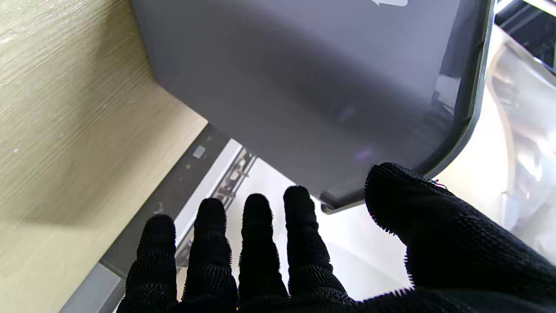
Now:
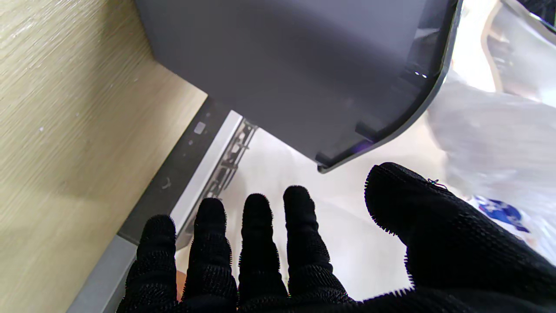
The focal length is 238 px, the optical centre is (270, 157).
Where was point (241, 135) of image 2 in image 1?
[241, 162]
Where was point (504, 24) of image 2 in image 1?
[509, 67]
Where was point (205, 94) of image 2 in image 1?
[207, 118]
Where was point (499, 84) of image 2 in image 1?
[507, 126]
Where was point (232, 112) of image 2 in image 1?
[232, 140]
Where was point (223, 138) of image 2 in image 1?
[223, 163]
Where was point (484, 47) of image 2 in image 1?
[490, 87]
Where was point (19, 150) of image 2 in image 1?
out of view
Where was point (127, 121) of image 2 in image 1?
[119, 143]
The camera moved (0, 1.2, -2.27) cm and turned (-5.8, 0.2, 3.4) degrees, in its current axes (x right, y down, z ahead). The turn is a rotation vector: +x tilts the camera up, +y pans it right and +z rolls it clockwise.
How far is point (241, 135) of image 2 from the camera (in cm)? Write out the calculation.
Same point in image 1: (241, 162)
Lens distortion: small
Corrected for the turn = (241, 162) rotated by (5.8, -0.2, -3.4) degrees = (240, 140)
Shift in y = 140 - 135 = 5 px, too small to triangulate
Estimated depth ≈ 55.1 cm
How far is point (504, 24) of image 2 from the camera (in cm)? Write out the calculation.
Same point in image 1: (509, 67)
Lens distortion: too large to triangulate
Estimated depth ≈ 79.6 cm
